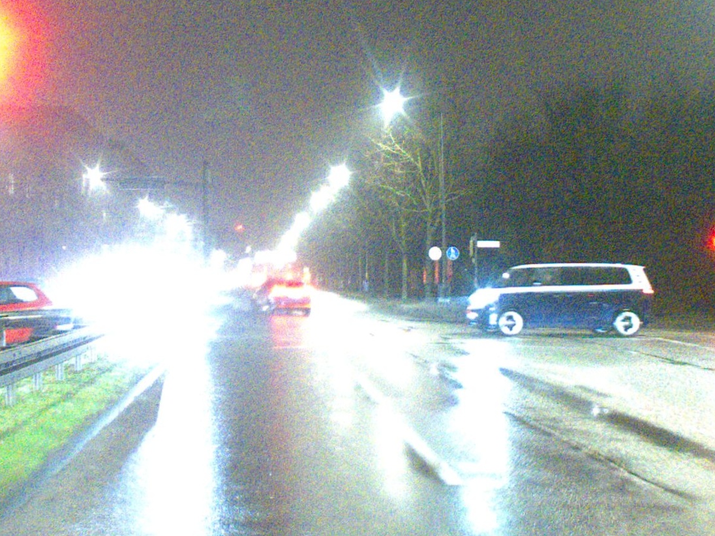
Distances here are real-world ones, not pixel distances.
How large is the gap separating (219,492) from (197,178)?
34.7m

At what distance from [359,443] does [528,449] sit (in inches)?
63.1

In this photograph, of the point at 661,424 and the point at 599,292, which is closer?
the point at 661,424

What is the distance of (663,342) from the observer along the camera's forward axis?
24893 millimetres

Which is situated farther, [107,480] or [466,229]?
[466,229]

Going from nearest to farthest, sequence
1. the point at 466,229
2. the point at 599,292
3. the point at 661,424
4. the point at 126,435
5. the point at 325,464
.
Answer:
the point at 325,464
the point at 126,435
the point at 661,424
the point at 599,292
the point at 466,229

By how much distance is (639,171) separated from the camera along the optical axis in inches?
2200

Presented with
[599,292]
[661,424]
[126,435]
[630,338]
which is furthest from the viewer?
[599,292]

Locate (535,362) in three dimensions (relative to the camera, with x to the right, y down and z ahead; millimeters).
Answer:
(3271, 1665, 19543)

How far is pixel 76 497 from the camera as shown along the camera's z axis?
750 cm

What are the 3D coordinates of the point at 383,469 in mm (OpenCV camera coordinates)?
(218, 1607, 8831)

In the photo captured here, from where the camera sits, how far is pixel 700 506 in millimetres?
7690

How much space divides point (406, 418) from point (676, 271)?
4361cm

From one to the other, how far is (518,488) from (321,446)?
2.58 metres

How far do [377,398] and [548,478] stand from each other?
565 cm

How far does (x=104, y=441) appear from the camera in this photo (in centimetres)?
1011

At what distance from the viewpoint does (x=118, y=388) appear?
43.2ft

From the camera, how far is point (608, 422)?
1193cm

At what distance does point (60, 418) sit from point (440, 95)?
1894 inches

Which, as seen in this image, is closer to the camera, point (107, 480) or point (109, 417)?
point (107, 480)

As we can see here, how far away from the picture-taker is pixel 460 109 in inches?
2214

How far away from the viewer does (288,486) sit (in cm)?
807

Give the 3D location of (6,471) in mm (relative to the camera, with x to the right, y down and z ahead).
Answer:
(-2475, 1372, 7303)
